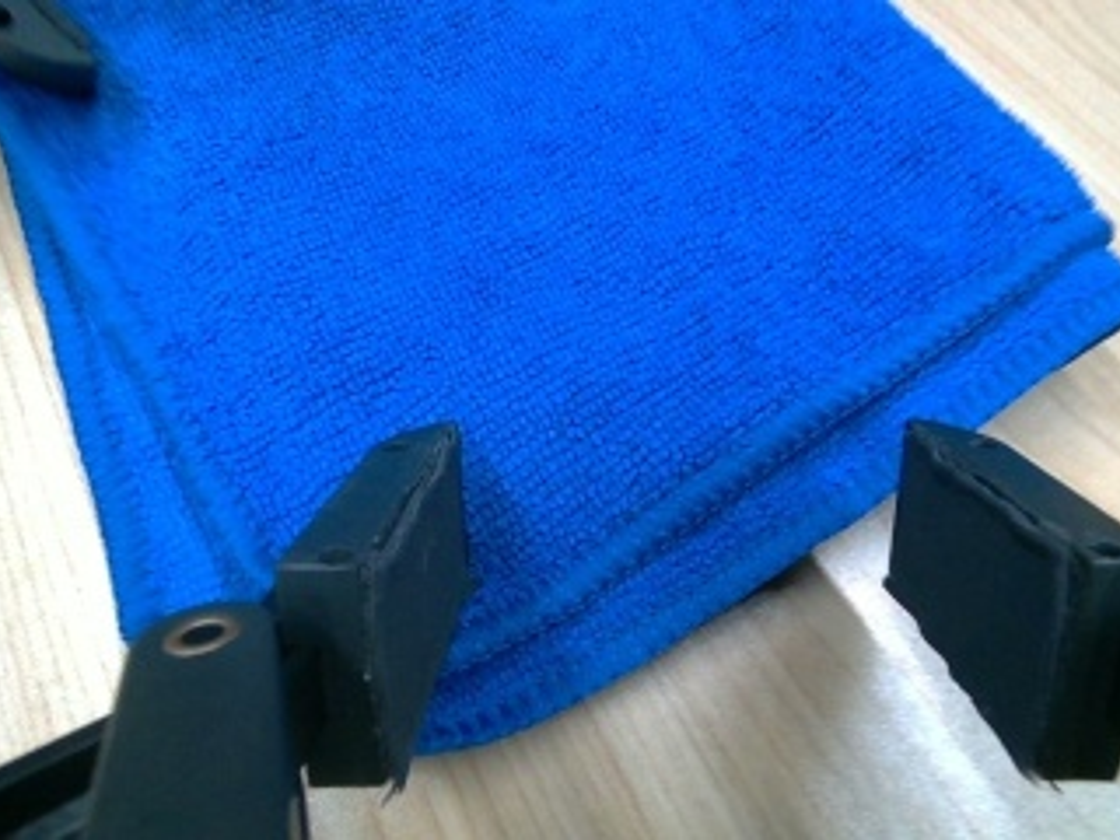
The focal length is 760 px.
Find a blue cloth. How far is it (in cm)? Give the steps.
Position in the image: (670, 236)
Endpoints: (77, 432), (1031, 140)
Size in pixels = sqrt((1031 - 77)^2 + (432 - 140)^2) = 998 px
Physical size ≈ 15.7 cm
Distance = focal length * physical size / size in pixels = 760 * 15.7 / 998 = 12.0 cm
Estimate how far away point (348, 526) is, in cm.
6.8
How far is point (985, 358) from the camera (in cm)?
11.3
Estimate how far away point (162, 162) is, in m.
0.13
